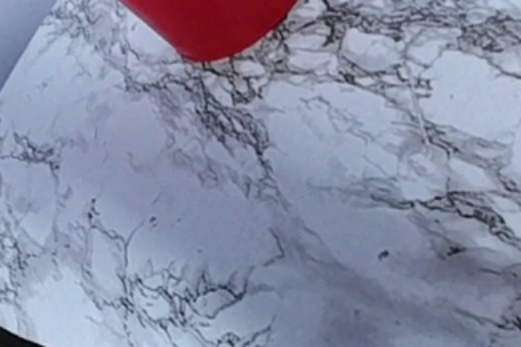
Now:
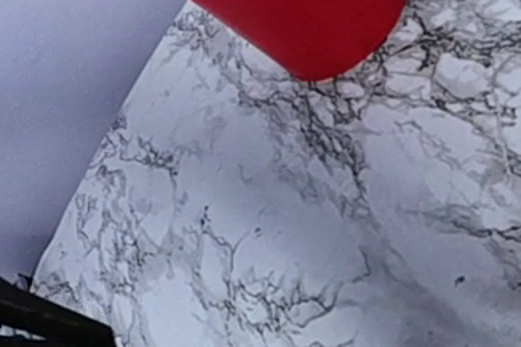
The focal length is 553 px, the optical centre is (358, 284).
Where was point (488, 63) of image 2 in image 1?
[398, 36]
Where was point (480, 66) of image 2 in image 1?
[390, 40]
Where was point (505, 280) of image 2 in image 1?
[433, 251]
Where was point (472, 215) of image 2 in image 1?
[391, 187]
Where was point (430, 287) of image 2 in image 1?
[352, 264]
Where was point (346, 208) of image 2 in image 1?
[251, 189]
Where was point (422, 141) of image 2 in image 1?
[331, 116]
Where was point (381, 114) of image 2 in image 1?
[284, 91]
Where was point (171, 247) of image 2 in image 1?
[56, 245]
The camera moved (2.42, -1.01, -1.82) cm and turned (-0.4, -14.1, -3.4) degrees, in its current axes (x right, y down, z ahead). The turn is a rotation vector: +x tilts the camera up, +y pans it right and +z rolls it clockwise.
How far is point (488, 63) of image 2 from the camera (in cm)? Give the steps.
In image 1: (398, 36)
Lens distortion: too large to triangulate
Depth by eye ≈ 27.2 cm
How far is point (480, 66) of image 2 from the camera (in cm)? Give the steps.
In image 1: (390, 40)
Lens distortion: too large to triangulate
Depth by eye ≈ 27.5 cm
